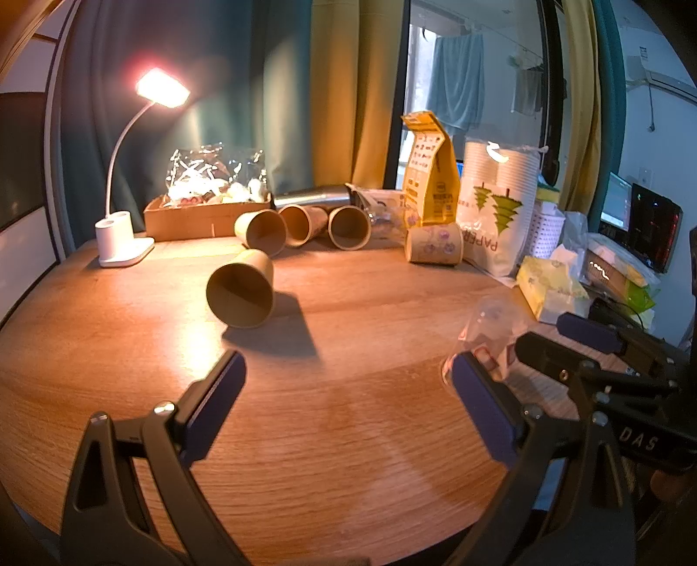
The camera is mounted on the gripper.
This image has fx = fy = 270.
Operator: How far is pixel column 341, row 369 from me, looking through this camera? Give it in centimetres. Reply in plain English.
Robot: Somewhere near 22.1 centimetres.
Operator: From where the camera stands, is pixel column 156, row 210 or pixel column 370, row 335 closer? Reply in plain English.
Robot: That's pixel column 370, row 335.
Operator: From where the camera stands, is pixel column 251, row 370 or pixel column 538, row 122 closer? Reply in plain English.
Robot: It looks like pixel column 251, row 370 is nearer.
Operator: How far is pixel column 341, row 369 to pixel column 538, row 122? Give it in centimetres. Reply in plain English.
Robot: approx 213.1 centimetres
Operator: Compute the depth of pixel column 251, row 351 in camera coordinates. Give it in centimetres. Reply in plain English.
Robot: 22.8 centimetres from the camera.
